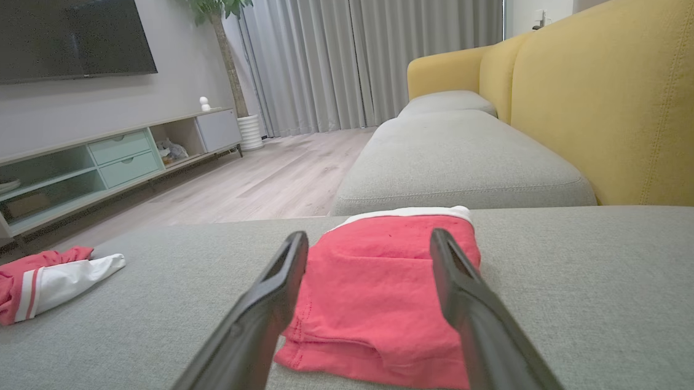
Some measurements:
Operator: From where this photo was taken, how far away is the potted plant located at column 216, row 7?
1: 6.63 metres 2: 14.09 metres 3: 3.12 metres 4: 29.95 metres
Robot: 3
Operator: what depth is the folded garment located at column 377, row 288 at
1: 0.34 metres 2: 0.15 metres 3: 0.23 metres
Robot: 3
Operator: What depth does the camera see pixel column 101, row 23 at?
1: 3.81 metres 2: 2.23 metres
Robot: 2
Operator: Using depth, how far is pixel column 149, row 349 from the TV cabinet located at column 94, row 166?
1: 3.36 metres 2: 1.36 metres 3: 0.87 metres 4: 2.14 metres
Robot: 4
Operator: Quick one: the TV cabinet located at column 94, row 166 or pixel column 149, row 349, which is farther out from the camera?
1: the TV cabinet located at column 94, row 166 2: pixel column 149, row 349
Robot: 1
